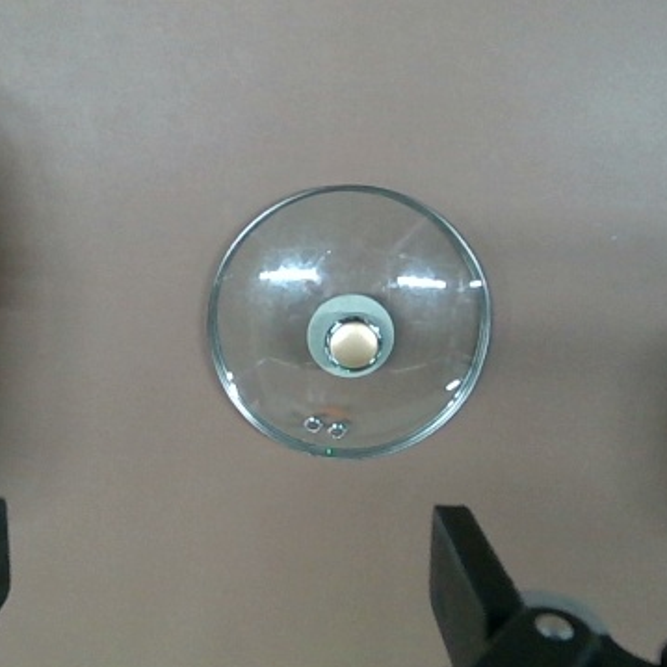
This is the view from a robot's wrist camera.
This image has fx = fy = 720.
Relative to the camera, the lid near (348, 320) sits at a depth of 568 millimeters.
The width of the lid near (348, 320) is 241 millimeters.
